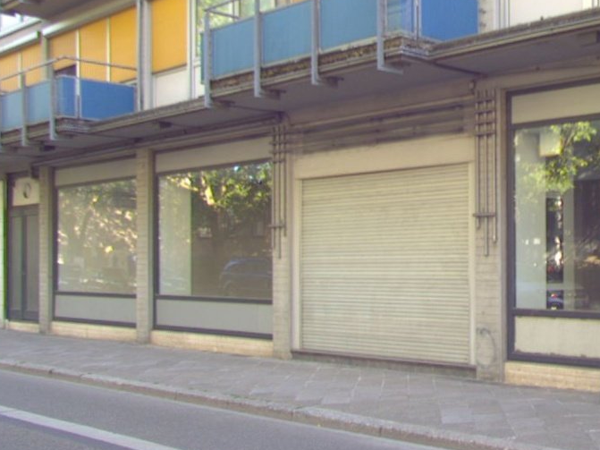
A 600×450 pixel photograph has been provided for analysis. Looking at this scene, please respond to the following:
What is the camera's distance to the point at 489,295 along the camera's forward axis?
1027 centimetres

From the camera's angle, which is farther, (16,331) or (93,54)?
(16,331)

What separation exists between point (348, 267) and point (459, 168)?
238 cm

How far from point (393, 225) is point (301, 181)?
2.04 meters

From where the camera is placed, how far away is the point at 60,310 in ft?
63.3

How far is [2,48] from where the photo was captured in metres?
21.8

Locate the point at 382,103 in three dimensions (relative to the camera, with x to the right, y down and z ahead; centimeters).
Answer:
(111, -156, 1181)

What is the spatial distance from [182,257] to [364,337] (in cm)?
563

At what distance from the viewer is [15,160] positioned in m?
20.0

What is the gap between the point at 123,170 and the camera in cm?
1732

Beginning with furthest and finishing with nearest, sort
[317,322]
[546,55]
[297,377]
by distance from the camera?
[317,322] > [297,377] > [546,55]

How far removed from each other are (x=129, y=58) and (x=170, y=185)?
2.45m

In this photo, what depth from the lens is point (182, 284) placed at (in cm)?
1680

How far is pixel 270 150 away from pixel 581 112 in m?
5.56

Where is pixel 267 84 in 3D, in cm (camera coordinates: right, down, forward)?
(-36, -170, 1139)

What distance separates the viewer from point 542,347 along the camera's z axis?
9769mm

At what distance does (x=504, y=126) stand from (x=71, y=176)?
36.9ft

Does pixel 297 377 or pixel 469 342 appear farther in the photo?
pixel 297 377

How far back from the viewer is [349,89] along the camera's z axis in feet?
37.3

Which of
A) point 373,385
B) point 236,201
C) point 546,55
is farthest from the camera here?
point 236,201

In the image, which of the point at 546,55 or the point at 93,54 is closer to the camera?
the point at 546,55

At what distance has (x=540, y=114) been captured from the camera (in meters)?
9.85

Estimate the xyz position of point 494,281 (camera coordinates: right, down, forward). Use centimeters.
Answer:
(227, 64, 1017)
